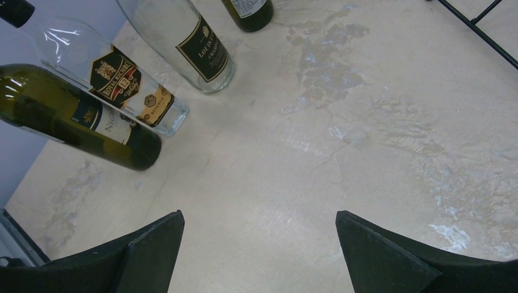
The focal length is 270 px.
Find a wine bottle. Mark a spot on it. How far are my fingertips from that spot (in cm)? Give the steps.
Where the fingertips would meet: at (259, 215), depth ≈ 14.6 cm
Wine bottle: at (46, 106), depth ≈ 29.5 cm
Ahead = object depth - fingertip depth = 29.5 - 14.6 = 14.9 cm
Right of the fingertips ≈ -24.3 cm
Down from the fingertips ≈ -8.5 cm
Total distance = sqrt(ahead^2 + right^2 + down^2) = sqrt(14.9^2 + (-24.3)^2 + (-8.5)^2) = 29.7 cm
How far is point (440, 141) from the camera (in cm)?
28.5
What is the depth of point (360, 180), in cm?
30.3
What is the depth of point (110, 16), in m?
0.654
